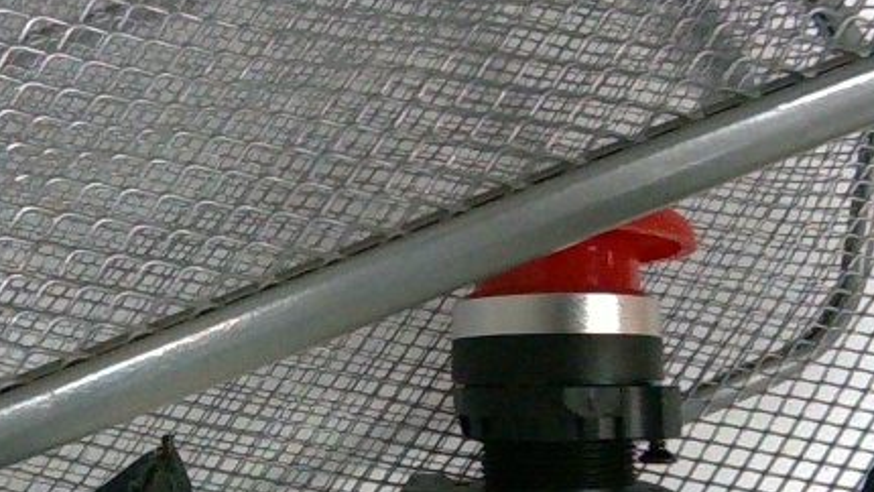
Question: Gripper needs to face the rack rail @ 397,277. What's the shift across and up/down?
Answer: Left by 1.4 cm and up by 1.9 cm.

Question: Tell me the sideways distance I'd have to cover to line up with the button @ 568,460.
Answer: Right by 0.8 cm.

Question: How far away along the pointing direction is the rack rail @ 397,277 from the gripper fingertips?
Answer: 1.2 cm.

